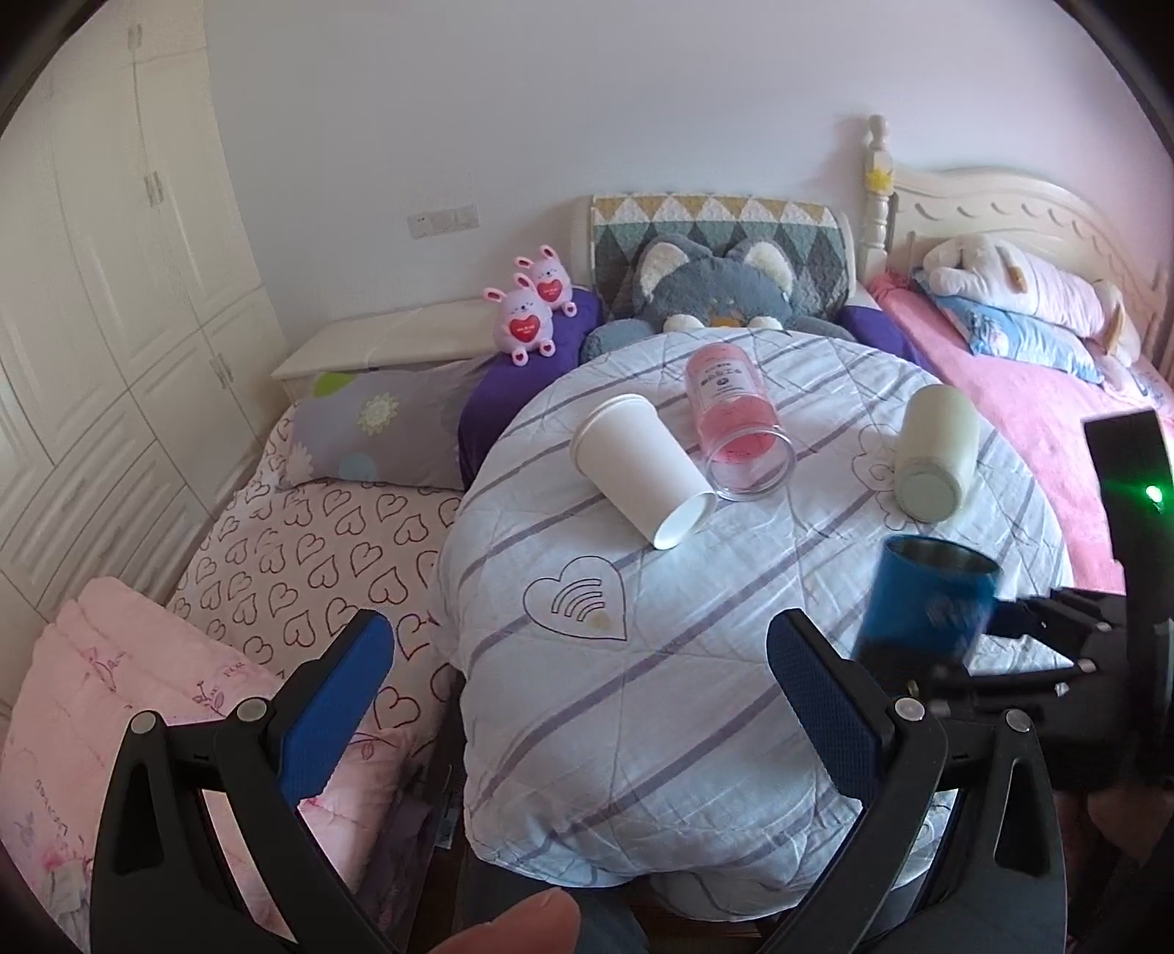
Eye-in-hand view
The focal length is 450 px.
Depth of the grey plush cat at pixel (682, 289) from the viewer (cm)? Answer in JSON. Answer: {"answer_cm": 92.5}
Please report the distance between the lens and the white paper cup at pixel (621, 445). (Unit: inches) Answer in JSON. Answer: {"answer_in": 11.6}
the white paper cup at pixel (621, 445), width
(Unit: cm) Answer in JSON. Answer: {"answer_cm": 5.9}
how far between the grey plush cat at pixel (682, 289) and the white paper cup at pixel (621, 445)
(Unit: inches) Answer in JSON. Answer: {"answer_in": 30.7}
